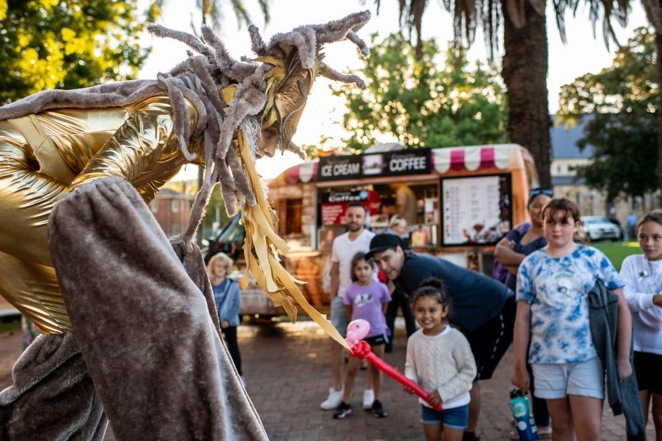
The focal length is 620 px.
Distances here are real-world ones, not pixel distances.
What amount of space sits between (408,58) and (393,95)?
1923 millimetres

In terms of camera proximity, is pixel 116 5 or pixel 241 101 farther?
pixel 116 5

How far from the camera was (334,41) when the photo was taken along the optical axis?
83.0 inches

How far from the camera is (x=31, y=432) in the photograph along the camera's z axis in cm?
192

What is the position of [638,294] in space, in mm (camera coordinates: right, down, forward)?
(2081, 504, 4168)

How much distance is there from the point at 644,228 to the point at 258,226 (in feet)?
10.8

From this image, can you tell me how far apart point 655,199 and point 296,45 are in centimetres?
6139

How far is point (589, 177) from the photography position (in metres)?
36.5

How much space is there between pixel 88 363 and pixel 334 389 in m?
4.71

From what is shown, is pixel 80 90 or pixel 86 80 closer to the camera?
pixel 80 90

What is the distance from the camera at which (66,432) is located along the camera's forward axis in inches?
77.8

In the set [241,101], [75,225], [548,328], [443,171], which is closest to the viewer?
[75,225]

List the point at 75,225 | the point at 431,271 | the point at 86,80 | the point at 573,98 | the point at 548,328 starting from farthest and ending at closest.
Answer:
the point at 573,98, the point at 86,80, the point at 431,271, the point at 548,328, the point at 75,225

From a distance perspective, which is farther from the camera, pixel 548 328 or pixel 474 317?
pixel 474 317

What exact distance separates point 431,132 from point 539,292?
21034 millimetres

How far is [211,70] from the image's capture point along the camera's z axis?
2104 mm

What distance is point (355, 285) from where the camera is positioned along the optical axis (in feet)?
20.7

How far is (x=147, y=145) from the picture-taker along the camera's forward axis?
1.77 m

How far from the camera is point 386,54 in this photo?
25641 mm

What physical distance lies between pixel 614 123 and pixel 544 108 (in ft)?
88.2

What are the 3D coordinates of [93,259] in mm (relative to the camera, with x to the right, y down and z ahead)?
(-585, 97, 1521)

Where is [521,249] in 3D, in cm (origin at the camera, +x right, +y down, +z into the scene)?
(168, 25, 542)

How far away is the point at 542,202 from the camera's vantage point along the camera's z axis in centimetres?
551
